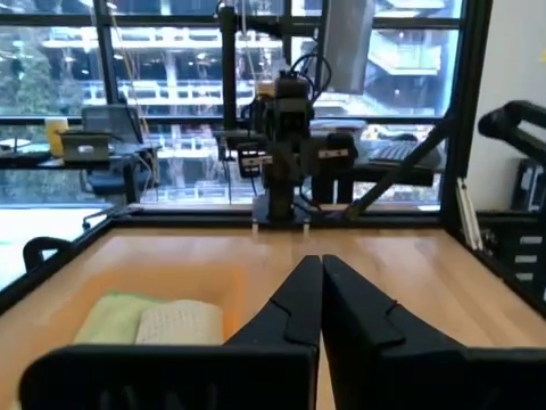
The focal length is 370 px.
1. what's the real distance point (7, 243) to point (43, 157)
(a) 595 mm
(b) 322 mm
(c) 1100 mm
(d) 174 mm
(c)
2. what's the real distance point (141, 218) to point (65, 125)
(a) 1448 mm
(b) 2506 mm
(a)
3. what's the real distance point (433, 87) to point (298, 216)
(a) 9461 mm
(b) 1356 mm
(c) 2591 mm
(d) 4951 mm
(c)
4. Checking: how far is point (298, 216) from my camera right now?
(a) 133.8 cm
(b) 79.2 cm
(b)
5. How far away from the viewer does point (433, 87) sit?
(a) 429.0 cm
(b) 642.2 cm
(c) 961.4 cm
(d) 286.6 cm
(d)
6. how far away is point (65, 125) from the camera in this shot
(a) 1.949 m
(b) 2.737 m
(a)
